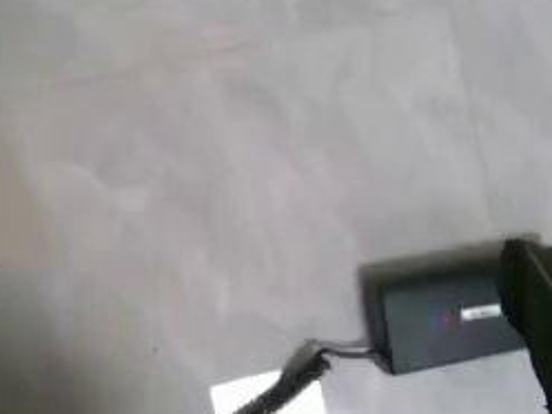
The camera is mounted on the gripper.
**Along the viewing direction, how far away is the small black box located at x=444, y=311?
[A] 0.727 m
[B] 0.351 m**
[A] 0.727 m

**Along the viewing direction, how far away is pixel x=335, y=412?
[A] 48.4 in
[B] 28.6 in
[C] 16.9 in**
[B] 28.6 in

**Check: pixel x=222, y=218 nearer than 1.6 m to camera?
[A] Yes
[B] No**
[A] Yes

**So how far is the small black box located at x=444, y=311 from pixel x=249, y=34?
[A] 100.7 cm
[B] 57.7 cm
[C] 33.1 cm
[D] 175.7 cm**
[C] 33.1 cm

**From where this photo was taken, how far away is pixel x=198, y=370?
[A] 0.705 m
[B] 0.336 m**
[A] 0.705 m

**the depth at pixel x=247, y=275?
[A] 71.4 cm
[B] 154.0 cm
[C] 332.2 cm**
[A] 71.4 cm

